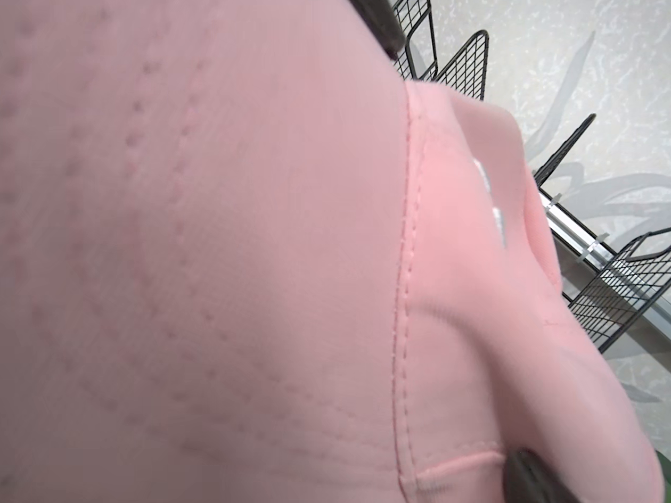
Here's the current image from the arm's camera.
> Find the depth of the spot at (661, 183). Use a full sentence.
The spot at (661, 183) has a depth from the camera of 407 mm.
> 1000 mm — is the spot at (533, 65) closer than that to the camera? Return a boolean.
True
> Depth reading at the spot at (592, 234)? Use a full sentence.
The distance from the camera to the spot at (592, 234) is 405 mm.
> What's the range from the camera to the spot at (404, 191)? Use a full sentence.
The spot at (404, 191) lies at roughly 74 mm from the camera.
> Judge whether the spot at (250, 106) lies more than 70 mm away from the camera. Return a boolean.
False
